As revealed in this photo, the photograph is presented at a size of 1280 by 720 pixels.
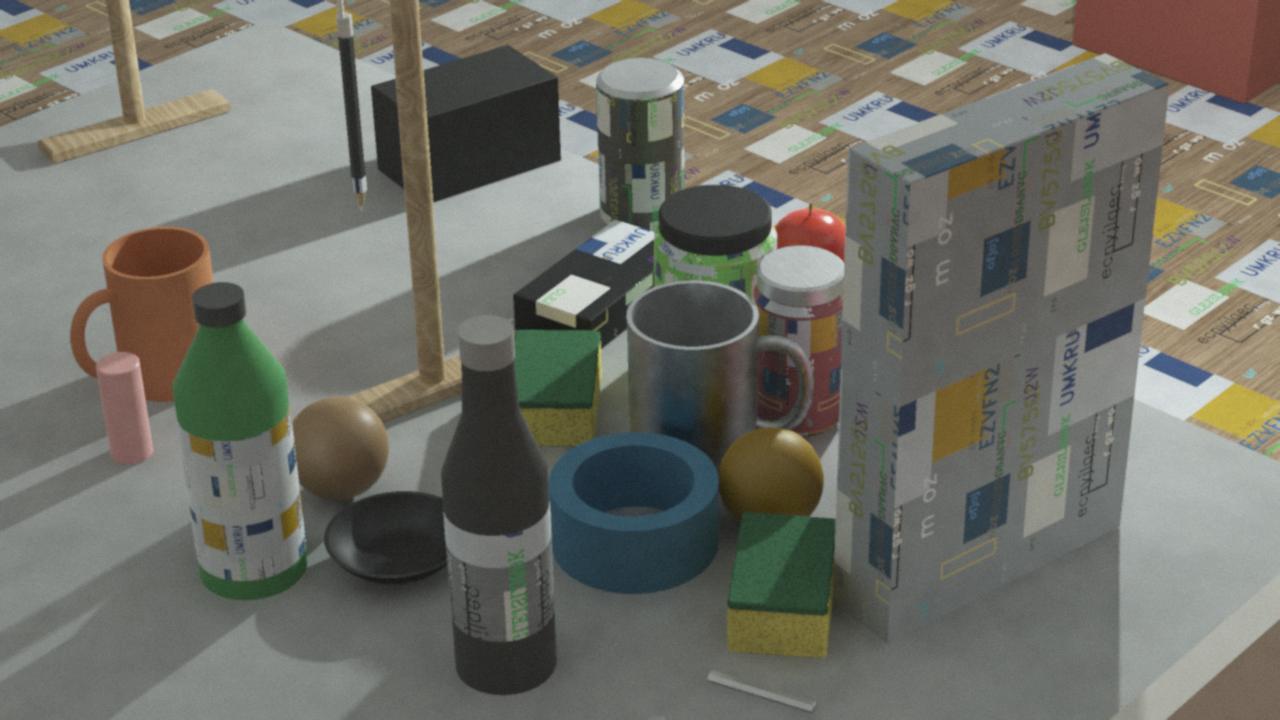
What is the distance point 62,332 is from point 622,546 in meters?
0.517

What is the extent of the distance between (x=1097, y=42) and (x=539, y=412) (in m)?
2.243

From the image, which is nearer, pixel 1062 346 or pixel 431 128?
pixel 1062 346

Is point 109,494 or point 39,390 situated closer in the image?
point 109,494

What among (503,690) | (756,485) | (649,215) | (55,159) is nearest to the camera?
(503,690)

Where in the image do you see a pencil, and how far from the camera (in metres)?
[352,107], 1.620 metres

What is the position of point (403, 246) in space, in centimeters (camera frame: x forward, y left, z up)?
(182.9, 18.1, 8.7)

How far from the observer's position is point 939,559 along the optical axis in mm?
1411

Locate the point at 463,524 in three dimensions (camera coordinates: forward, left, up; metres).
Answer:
(1.325, 0.098, -0.091)

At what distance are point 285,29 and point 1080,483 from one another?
99.2cm

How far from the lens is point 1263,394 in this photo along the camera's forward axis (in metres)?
2.846

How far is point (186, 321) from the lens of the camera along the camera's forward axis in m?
1.625

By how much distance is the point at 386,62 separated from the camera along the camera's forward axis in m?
3.660

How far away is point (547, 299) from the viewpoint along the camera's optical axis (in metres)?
1.699

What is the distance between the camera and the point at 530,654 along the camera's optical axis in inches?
54.12

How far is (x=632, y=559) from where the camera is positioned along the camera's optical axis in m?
1.448

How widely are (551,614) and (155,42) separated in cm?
254.3

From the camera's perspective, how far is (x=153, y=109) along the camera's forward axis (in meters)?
2.007
